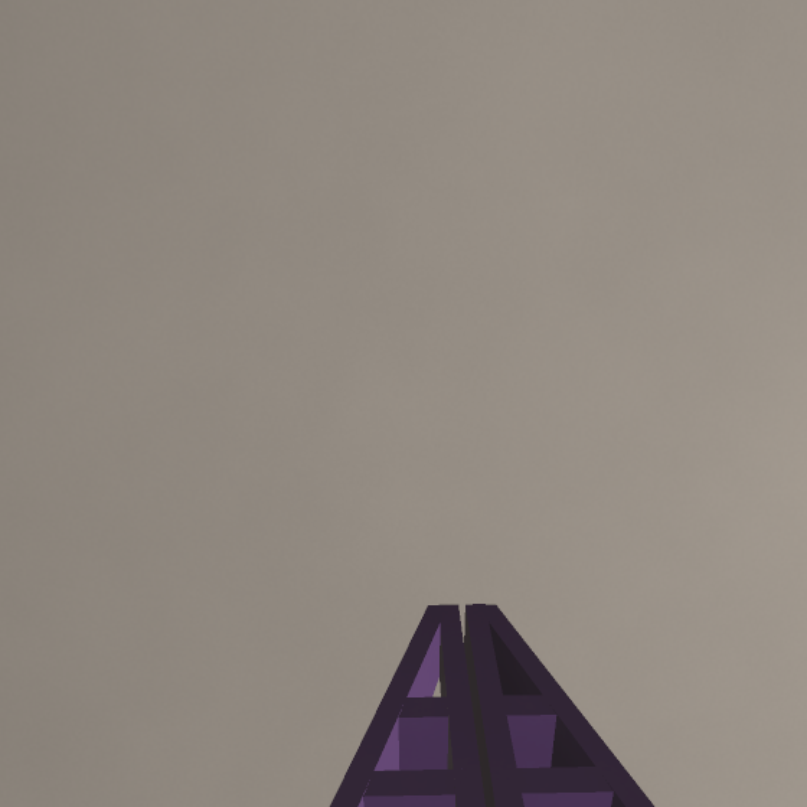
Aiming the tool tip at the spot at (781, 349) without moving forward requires 6.4 cm to the right and 3.0 cm up.
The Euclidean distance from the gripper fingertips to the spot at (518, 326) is 5.5 cm.
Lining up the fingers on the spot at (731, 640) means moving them 5.8 cm to the right and 2.6 cm down.
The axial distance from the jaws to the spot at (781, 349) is 4.2 cm.
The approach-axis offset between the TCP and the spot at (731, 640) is 2.4 cm.
